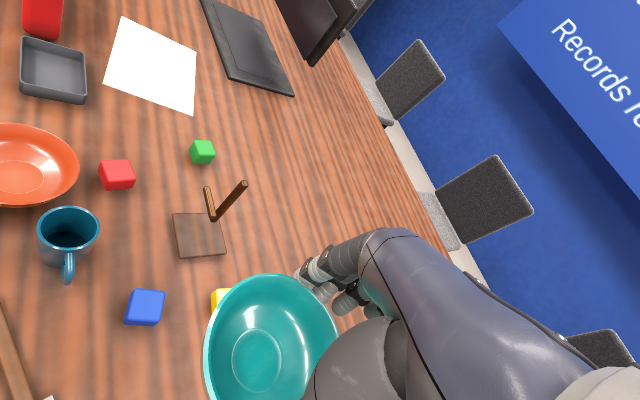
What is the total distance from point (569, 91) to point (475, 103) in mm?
955

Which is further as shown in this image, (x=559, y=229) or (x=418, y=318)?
(x=559, y=229)

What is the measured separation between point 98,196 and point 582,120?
10.354 ft

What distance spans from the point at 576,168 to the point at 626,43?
0.993 m

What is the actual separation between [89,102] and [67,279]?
16.08 inches

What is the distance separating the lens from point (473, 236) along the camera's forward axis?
2053mm

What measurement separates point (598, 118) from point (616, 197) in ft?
2.334

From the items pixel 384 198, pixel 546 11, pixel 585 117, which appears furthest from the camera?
pixel 546 11

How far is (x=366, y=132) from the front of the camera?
56.95 inches

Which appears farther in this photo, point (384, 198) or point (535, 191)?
point (535, 191)

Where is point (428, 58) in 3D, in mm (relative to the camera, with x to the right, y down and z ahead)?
(810, -1057, 2316)

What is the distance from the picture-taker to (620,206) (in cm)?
254.6

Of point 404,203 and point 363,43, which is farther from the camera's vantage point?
point 363,43

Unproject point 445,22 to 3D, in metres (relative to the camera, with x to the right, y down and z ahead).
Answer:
(1.476, -2.088, 3.648)

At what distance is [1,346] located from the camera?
399 mm

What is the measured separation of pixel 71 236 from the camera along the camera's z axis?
0.510 metres

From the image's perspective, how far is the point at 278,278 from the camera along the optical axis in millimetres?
199

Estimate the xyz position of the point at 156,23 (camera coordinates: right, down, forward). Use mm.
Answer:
(-482, -520, 914)

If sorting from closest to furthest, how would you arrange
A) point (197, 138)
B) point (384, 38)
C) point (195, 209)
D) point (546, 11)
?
point (195, 209) < point (197, 138) < point (546, 11) < point (384, 38)

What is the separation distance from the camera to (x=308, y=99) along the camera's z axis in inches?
49.54

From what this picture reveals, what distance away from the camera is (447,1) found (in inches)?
143.19

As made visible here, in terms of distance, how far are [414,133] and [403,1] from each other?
1.774m

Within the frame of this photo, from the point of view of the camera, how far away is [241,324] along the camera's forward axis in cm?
19.7
